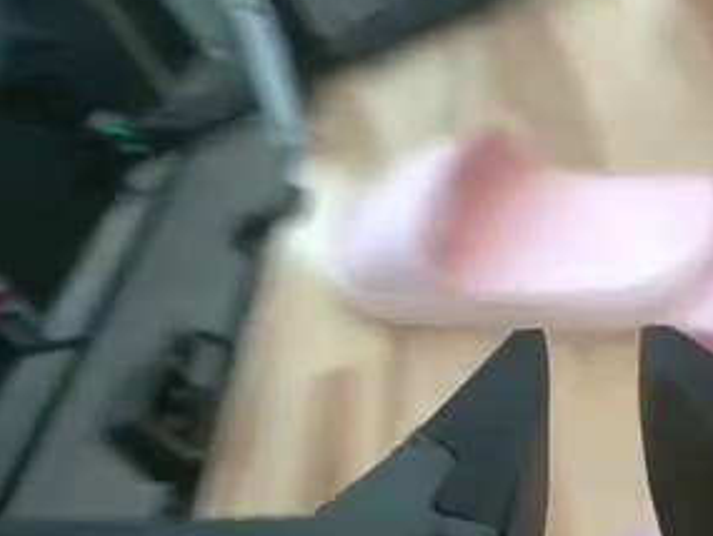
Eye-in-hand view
**Question:** From where this photo was taken, how far away is the point at x=246, y=38? In centimetres, please. Return JSON.
**Answer:** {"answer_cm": 75.6}

**Question:** Along the viewing direction, how far away is the point at x=318, y=58? In centimetres, please. Return JSON.
**Answer:** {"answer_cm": 78.8}

**Question:** The point at x=8, y=211 is less than 700 cm from camera, true? Return JSON.
**Answer:** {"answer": true}

**Question:** Q: distance between the point at x=318, y=58 and the point at x=521, y=474? In centimetres, please. Return JSON.
**Answer:** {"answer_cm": 75.5}

**Question:** Between the point at x=604, y=58 and the point at x=521, y=474, which is further from where the shot was taken? Return JSON.
**Answer:** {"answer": "point at x=604, y=58"}

